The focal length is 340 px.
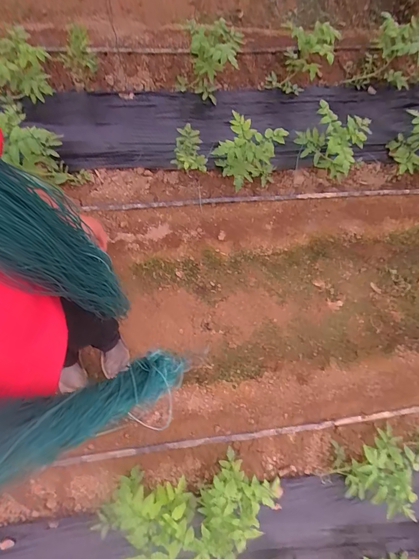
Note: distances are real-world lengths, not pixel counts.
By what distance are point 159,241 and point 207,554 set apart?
101.1 centimetres

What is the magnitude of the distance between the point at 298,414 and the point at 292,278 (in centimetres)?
55.7

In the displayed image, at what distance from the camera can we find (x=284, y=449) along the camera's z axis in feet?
4.09

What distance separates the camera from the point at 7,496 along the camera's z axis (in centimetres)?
113.8

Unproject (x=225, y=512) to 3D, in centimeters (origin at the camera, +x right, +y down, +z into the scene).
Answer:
(4.4, 64.8, 95.8)

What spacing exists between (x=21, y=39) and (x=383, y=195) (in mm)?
1597

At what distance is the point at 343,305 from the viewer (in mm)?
1542

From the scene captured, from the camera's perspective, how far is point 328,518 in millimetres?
1211

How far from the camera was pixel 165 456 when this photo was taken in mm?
1184

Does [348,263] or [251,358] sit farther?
[348,263]

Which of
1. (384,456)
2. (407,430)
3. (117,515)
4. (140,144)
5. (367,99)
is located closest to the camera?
(117,515)

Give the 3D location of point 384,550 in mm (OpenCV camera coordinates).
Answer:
(591, 917, 1167)

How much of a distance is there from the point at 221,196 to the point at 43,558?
142.3 centimetres

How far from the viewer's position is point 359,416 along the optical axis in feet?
4.13

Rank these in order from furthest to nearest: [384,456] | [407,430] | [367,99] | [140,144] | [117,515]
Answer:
[367,99], [140,144], [407,430], [384,456], [117,515]

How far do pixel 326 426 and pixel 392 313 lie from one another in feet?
2.05

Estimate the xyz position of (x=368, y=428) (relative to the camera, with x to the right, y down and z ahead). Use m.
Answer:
(0.593, 0.555, 1.283)

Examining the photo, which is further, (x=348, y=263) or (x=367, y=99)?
(x=367, y=99)

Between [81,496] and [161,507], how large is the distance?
31.4 centimetres

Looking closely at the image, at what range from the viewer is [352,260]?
1566 millimetres

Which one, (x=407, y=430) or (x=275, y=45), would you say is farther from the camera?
(x=275, y=45)

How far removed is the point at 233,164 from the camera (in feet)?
4.44

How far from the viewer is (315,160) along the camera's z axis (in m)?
1.48
